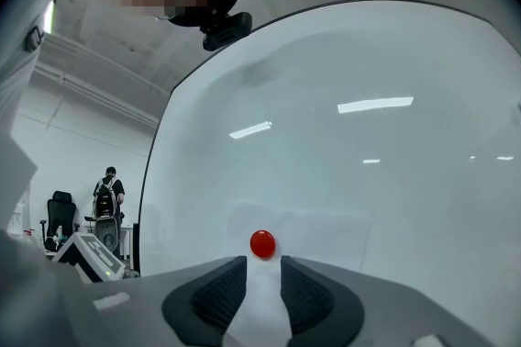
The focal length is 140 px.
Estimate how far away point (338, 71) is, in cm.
13.5
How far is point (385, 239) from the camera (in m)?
0.09
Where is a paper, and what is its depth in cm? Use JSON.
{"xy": [323, 229], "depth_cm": 11.8}
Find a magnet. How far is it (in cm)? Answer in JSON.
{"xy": [262, 243], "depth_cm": 13.9}
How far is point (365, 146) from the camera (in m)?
0.11
